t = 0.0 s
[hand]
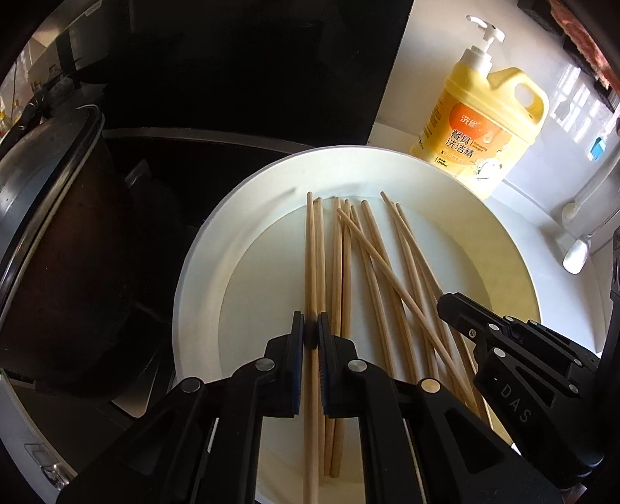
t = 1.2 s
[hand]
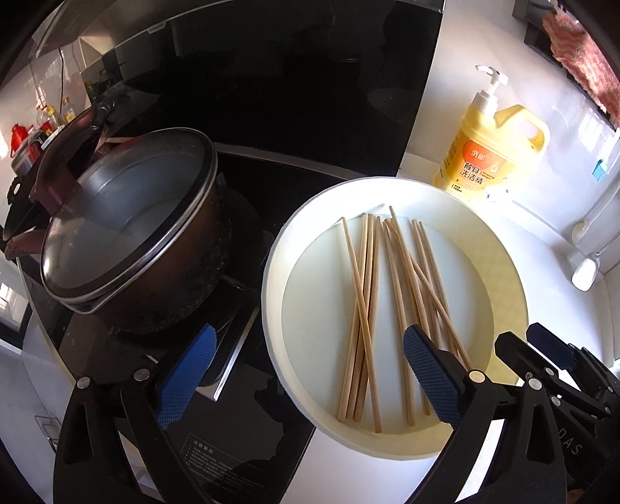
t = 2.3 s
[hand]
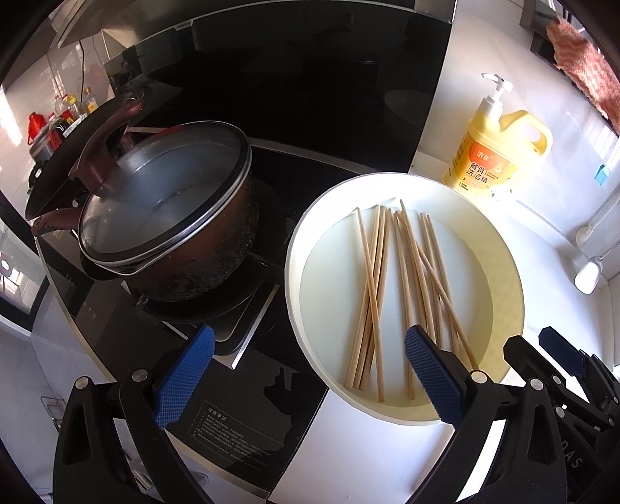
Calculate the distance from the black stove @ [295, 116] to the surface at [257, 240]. The estimated distance from the surface at [257, 240] to the black stove @ [295, 116] is 9.9 inches.
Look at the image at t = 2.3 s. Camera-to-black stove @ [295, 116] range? From where the picture was taken, the black stove @ [295, 116] is about 14.1 inches away.
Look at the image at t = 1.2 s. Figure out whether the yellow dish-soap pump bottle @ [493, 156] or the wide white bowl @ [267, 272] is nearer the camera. Comparing the wide white bowl @ [267, 272] with the yellow dish-soap pump bottle @ [493, 156], the nearer to the camera is the wide white bowl.
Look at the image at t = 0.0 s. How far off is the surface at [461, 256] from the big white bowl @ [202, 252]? The vector from the big white bowl @ [202, 252] to the surface at [461, 256] has a length of 9.5 inches.
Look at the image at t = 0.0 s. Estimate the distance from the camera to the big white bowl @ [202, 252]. The distance from the camera to the big white bowl @ [202, 252] is 5.1 inches.
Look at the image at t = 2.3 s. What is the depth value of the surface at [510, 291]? Relative to the camera, the surface at [510, 291] sits at a depth of 8.7 inches.
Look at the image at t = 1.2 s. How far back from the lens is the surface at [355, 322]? From where the picture was taken, the surface at [355, 322] is about 8.8 inches away.
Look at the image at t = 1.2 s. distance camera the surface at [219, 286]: From where the picture was taken, the surface at [219, 286] is about 8.3 inches away.
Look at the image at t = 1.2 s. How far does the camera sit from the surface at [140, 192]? The camera sees the surface at [140, 192] at a depth of 8.7 inches.
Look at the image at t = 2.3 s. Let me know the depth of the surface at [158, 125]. Relative to the camera, the surface at [158, 125] sits at a depth of 20.6 inches.
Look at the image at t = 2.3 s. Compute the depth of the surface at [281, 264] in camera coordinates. The camera is separated from the surface at [281, 264] by 9.7 inches.
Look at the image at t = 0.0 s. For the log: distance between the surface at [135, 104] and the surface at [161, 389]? As the crow flies, the surface at [135, 104] to the surface at [161, 389] is 16.3 inches.
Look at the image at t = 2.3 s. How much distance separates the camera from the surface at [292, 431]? The depth of the surface at [292, 431] is 8.2 inches.
